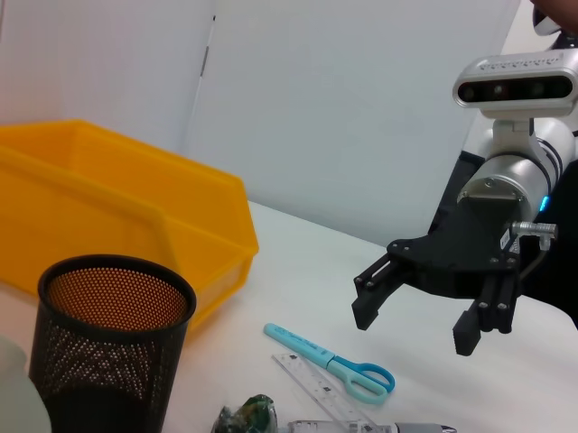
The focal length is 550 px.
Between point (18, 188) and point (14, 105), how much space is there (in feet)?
0.315

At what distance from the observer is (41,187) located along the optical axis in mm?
411

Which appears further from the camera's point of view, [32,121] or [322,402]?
[32,121]

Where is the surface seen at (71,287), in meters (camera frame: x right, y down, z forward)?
(-0.122, 0.040, 0.320)

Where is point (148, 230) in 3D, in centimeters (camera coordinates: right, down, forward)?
(-9.4, 0.9, 38.9)

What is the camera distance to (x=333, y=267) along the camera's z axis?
2.228 ft

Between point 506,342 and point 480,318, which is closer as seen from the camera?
point 480,318

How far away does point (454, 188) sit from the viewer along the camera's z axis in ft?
5.766

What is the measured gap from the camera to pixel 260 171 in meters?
0.845

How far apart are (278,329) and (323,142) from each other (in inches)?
15.41

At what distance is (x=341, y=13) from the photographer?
2.489 feet

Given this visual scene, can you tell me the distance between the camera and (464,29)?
74.3cm

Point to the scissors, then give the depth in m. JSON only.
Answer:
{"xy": [334, 363], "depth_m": 0.467}

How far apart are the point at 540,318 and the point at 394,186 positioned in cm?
26.5

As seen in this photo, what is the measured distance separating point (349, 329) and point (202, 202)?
0.626ft

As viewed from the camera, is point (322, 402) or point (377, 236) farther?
point (377, 236)

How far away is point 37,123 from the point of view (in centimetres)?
50.8

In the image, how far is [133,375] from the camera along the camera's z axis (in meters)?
0.282
